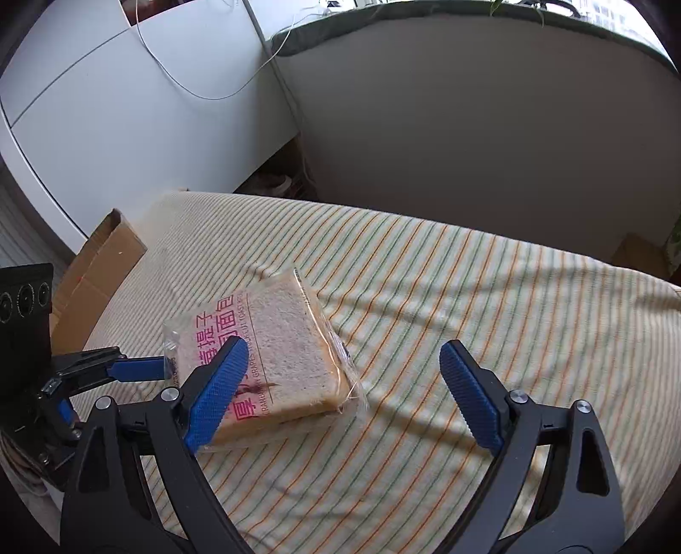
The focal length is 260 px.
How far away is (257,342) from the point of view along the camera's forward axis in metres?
0.127

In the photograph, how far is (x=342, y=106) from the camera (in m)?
0.562

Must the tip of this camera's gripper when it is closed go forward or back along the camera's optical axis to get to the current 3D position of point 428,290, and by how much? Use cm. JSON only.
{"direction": "forward", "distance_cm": 2.8}

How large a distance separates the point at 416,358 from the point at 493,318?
0.168ft

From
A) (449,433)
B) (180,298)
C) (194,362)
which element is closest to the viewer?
(449,433)

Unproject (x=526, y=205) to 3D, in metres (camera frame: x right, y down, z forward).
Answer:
(0.426, -0.146, 0.483)

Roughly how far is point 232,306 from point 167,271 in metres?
0.182

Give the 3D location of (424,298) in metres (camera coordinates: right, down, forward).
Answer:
(0.051, 0.018, 0.155)

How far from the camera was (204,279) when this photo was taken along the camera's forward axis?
22.8 cm

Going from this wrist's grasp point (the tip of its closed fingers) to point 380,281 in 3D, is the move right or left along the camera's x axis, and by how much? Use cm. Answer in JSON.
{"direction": "right", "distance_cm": 2.5}

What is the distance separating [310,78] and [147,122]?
1.320 ft

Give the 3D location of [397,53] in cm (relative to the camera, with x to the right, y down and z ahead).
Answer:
(11.1, -42.8, 38.4)

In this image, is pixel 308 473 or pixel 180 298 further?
pixel 180 298

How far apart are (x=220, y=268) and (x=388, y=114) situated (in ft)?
1.657

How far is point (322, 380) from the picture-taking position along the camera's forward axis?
0.115 m

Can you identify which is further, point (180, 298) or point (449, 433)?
point (180, 298)

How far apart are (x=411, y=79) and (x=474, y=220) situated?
38.5 cm

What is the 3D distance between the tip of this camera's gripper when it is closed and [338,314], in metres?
0.038

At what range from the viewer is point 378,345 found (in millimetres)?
146

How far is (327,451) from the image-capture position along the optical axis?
0.383 feet

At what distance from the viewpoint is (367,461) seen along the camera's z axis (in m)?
0.108

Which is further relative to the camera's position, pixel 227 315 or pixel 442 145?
pixel 442 145

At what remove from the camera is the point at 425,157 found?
559mm

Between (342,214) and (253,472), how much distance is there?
0.208m

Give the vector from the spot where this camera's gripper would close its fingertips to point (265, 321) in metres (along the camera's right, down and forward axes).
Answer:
(-0.042, -0.008, 0.004)

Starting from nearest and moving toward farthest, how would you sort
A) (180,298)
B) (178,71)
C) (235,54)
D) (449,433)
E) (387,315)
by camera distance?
(449,433), (387,315), (180,298), (178,71), (235,54)

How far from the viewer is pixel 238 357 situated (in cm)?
10.2
